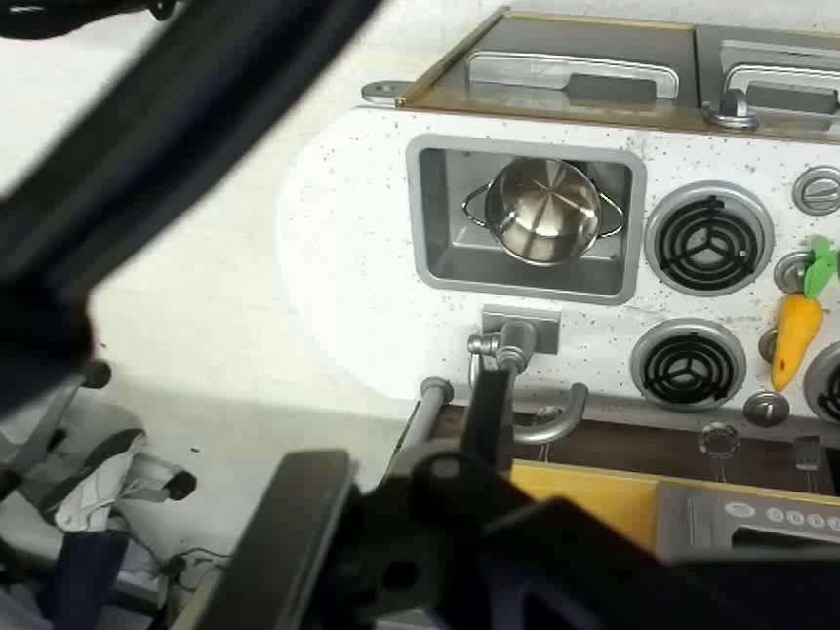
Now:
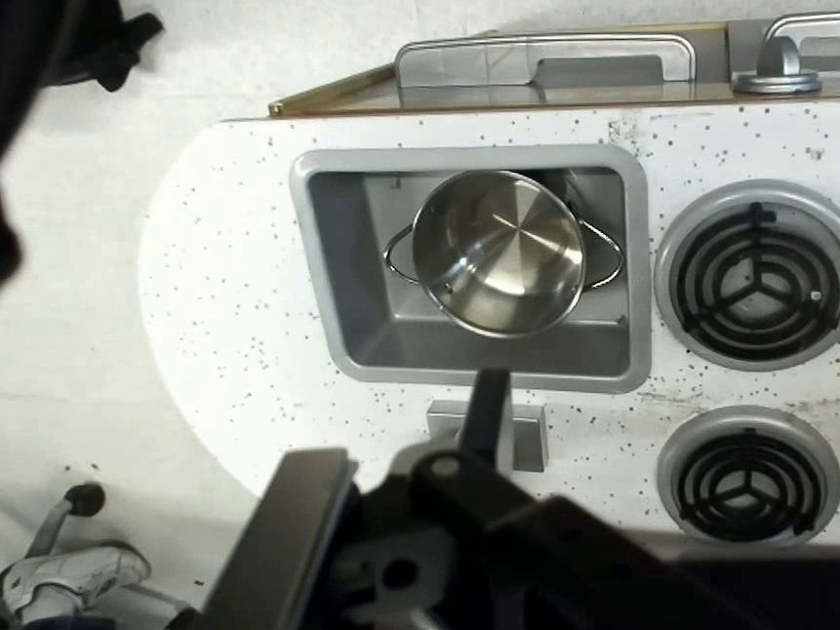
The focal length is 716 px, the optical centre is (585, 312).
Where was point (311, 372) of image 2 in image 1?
[399, 280]
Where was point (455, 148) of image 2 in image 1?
[524, 142]
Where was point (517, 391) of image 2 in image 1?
[544, 301]
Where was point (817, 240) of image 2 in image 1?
[746, 220]
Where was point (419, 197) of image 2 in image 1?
[492, 169]
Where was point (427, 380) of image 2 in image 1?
[482, 290]
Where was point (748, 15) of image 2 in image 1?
[711, 19]
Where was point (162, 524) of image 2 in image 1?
[163, 398]
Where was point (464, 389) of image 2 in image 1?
[508, 297]
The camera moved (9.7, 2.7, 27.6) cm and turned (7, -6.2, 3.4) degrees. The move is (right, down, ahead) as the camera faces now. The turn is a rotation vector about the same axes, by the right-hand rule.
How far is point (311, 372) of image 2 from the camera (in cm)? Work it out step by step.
Same point in image 1: (399, 280)
Lens distortion: small
Without the rotation = (399, 280) rotated by (-7, 6.2, -3.4) degrees = (480, 376)
Parallax in x = 480 - 311 = 169 px
Pixels from centre = 480 - 585 = -105 px
Depth = (focal length * move right - pixels from centre * move ahead) / parallax = (716 * 9.7 - (-105) * 27.6) / 169 = (6945.2 - (-2898)) / 169 = 9843.2 / 169 = 58.2 cm
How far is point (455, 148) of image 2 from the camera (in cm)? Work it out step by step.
Same point in image 1: (524, 142)
Lens distortion: small
Without the rotation = (524, 142) rotated by (-7, 6.2, -3.4) degrees = (595, 234)
Parallax in x = 595 - 455 = 140 px
Pixels from centre = 595 - 585 = 10 px
Depth = (focal length * move right - pixels from centre * move ahead) / parallax = (716 * 9.7 - 10 * 27.6) / 140 = (6945.2 - 276) / 140 = 6669.2 / 140 = 47.6 cm
